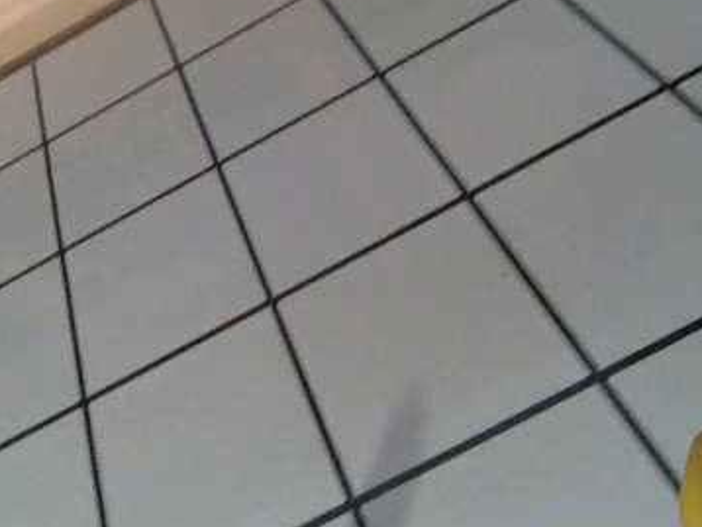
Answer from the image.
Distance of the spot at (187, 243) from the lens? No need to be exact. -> 389 mm or so.
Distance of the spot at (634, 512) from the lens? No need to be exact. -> 264 mm or so.
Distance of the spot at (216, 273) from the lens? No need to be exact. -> 373 mm or so.
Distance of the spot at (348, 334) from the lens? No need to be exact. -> 333 mm or so.
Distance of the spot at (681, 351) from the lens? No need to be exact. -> 286 mm or so.
